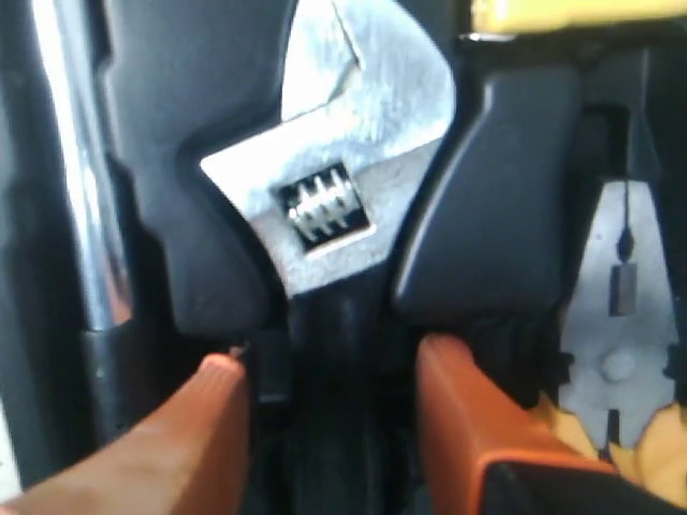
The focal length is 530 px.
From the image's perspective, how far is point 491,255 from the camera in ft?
0.34

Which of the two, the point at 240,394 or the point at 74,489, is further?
the point at 240,394

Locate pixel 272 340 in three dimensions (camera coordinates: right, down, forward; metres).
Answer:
(-0.014, 0.021, 0.108)

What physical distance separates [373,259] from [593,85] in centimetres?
5.4

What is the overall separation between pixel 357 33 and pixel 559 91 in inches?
1.49

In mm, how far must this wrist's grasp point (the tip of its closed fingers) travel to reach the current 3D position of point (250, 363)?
23

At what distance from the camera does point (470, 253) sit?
0.343 feet

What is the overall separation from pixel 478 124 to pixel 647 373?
0.214 ft

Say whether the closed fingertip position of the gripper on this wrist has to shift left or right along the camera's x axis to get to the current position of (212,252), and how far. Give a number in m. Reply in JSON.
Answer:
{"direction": "left", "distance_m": 0.025}

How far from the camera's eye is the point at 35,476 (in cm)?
11.1

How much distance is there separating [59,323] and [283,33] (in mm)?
72

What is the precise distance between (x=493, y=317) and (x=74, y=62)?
0.307ft

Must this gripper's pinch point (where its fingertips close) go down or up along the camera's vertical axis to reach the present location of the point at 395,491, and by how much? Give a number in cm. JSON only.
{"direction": "down", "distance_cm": 2.3}

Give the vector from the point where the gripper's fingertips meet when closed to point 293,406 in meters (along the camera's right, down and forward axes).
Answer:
(-0.009, 0.003, -0.011)

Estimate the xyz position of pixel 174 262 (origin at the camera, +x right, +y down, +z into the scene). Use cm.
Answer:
(-3.3, 0.5, 10.6)

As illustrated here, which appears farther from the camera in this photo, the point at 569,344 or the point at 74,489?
the point at 569,344

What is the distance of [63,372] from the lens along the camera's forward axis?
0.358ft

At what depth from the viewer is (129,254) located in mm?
107

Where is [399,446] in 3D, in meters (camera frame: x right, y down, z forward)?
(0.012, 0.044, 0.111)

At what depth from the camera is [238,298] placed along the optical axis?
0.351 feet

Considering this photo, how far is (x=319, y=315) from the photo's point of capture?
0.11 m

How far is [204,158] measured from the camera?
10.2 cm

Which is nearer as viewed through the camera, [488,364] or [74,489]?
[74,489]

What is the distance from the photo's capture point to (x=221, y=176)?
0.10 meters

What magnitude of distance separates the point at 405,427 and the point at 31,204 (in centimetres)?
8.6
